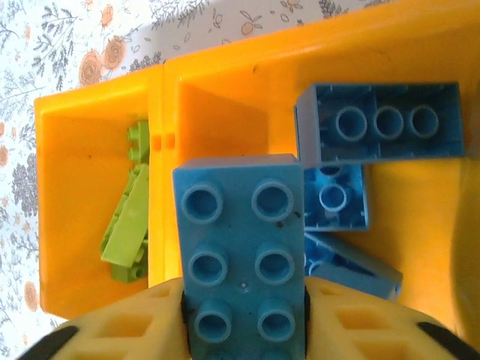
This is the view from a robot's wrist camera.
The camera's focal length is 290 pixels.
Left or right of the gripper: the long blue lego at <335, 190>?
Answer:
right
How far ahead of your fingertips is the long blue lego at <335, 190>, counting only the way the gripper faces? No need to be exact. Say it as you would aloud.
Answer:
fifty-six millimetres
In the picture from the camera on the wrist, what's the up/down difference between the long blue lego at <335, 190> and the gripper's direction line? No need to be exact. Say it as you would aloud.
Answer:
seven millimetres up
